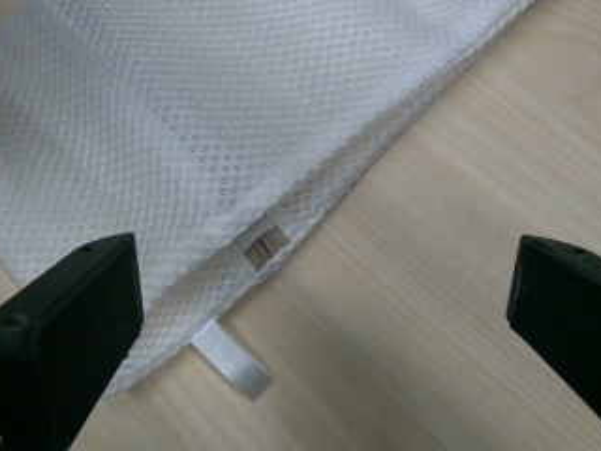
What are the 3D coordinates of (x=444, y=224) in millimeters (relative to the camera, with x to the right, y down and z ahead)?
(54, 0, 155)

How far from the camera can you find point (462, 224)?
0.155 m

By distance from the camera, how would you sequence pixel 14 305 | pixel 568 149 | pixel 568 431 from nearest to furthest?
1. pixel 14 305
2. pixel 568 431
3. pixel 568 149

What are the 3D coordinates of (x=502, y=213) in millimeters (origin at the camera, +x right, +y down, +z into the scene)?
(76, -5, 155)

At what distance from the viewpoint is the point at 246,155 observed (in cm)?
15.7

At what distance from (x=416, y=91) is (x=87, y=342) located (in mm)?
147

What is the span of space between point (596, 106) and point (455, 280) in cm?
9.2

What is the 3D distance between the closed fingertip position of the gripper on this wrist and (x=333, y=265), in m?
0.043

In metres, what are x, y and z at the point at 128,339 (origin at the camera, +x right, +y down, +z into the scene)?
(-0.035, 0.023, 0.082)

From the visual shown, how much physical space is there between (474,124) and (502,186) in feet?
0.090

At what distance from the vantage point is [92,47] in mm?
169

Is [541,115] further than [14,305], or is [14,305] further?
[541,115]

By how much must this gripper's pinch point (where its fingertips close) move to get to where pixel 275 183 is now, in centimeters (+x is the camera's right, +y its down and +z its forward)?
(-1.5, -2.2, 4.1)

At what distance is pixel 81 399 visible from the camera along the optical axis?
66mm

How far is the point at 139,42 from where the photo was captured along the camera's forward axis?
16.9cm

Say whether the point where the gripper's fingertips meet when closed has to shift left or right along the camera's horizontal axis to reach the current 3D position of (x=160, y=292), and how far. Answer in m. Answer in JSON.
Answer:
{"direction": "left", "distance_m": 0.055}

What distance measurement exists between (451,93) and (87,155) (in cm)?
14.9

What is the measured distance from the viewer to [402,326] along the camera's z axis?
5.79 inches

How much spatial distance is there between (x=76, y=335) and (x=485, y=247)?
0.137 meters

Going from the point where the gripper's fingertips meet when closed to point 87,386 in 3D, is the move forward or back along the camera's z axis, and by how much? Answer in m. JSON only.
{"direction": "back", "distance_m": 0.045}

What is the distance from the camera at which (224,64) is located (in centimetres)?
16.7

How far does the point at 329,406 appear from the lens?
5.57 inches

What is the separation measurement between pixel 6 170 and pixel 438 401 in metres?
0.187

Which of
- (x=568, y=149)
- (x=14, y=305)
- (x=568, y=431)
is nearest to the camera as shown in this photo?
(x=14, y=305)

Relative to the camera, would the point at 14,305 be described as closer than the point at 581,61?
Yes

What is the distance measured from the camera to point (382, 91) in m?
0.165

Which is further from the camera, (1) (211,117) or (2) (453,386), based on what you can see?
(1) (211,117)
